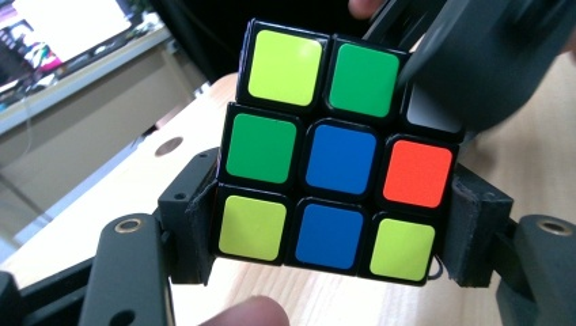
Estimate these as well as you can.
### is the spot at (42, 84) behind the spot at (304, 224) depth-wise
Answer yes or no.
Yes.

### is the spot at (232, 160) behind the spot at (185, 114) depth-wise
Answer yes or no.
No.

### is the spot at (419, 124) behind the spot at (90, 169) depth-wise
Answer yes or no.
No.

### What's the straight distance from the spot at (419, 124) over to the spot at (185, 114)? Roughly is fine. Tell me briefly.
Roughly 52 cm.

